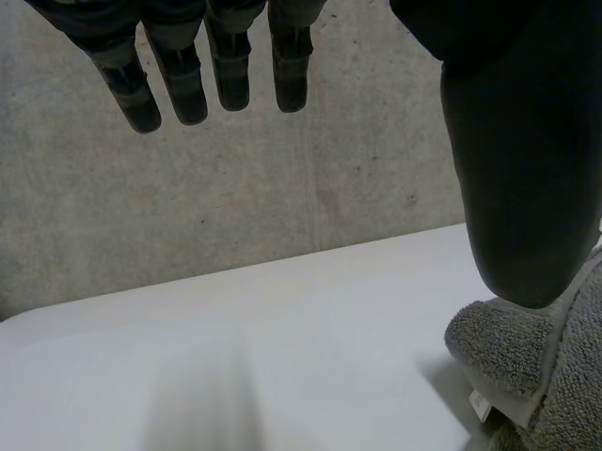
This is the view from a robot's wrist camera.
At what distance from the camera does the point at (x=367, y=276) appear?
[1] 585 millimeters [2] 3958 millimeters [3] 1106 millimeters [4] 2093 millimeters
[1] 585 millimeters
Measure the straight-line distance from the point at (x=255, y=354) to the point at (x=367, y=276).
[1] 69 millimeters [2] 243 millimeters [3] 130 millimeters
[2] 243 millimeters
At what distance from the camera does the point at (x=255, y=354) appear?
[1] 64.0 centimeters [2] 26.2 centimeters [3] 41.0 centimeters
[3] 41.0 centimeters
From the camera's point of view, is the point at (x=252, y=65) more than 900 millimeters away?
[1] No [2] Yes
[1] No
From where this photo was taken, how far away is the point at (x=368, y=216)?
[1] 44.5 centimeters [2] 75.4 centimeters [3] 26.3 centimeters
[2] 75.4 centimeters
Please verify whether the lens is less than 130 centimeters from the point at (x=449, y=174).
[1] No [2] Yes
[2] Yes
